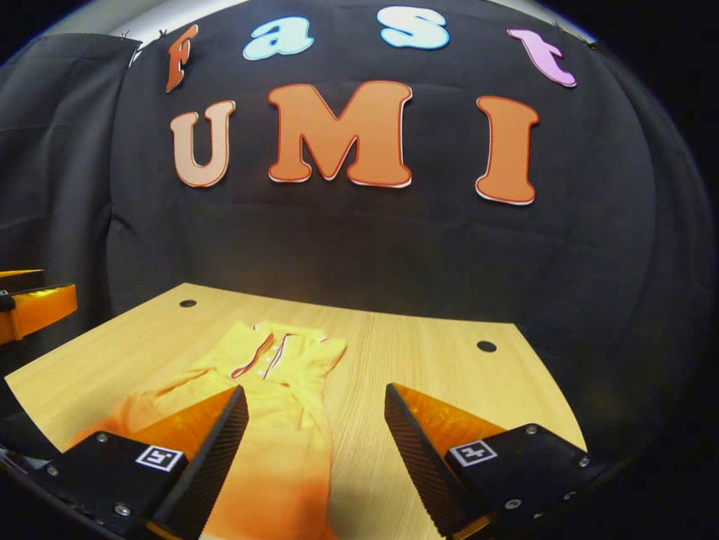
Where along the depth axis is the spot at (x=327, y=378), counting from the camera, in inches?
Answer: 17.1 in.
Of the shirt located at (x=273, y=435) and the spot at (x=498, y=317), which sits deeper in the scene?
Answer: The spot at (x=498, y=317).
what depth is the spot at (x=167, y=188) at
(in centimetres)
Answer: 68.2 cm.
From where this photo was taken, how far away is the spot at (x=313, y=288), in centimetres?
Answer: 76.3 cm.
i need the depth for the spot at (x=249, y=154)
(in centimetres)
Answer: 62.2 cm.
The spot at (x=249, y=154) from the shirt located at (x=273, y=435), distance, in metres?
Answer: 0.707 m.
